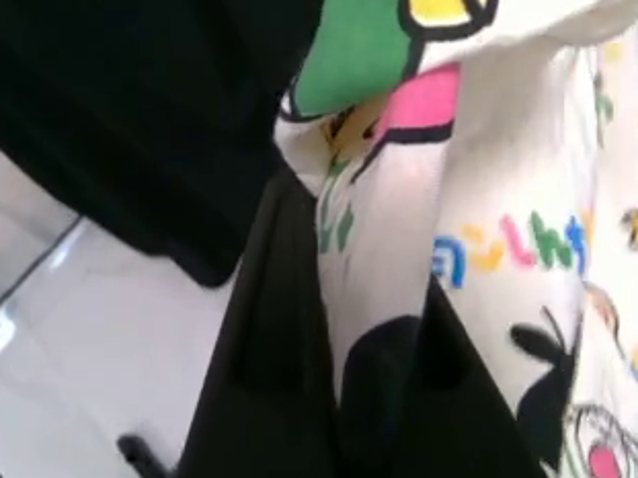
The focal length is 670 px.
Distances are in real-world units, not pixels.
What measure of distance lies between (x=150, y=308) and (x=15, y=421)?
0.37 meters

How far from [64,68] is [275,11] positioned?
7.00 inches

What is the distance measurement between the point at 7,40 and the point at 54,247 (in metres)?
1.10

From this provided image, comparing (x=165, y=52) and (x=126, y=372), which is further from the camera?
(x=126, y=372)

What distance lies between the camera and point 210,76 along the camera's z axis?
21.07 inches

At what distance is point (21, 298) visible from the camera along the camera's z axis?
58.35 inches

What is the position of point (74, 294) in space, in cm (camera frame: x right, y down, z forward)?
(-54.3, 12.3, 144.5)

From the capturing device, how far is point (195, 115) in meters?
0.58

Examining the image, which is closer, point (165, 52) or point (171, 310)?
point (165, 52)

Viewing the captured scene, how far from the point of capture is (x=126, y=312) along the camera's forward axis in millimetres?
1381

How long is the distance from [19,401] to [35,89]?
105.0 centimetres

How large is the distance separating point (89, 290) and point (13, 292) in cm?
20.3

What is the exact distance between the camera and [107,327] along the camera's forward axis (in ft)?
4.53

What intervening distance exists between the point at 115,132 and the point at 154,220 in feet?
0.61

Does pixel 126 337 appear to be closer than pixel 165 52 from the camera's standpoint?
No

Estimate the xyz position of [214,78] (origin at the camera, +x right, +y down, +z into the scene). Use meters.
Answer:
(-0.087, -0.132, 0.538)

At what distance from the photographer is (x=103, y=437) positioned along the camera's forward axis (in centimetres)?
127.9

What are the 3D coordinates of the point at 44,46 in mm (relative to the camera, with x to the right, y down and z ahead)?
(-212, -149, 489)

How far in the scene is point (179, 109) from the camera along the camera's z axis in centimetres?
56.9

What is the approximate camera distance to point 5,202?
1.39m

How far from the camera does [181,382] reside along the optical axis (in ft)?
4.18
